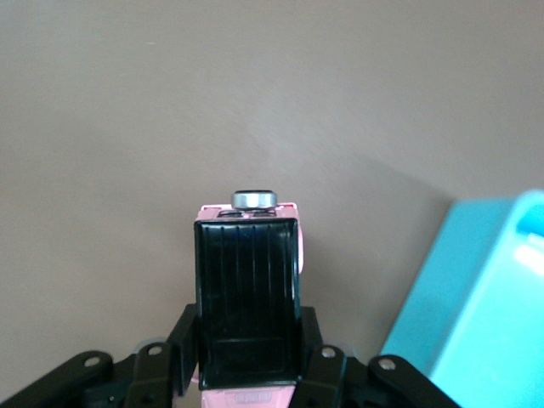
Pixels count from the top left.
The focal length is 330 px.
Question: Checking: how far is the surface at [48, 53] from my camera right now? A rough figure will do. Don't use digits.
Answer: thirty-two centimetres

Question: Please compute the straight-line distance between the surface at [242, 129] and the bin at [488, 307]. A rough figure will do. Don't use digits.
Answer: thirty centimetres

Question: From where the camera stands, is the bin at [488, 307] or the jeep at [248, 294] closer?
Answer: the jeep

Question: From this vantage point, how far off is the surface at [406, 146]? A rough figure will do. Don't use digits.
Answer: thirty-two centimetres

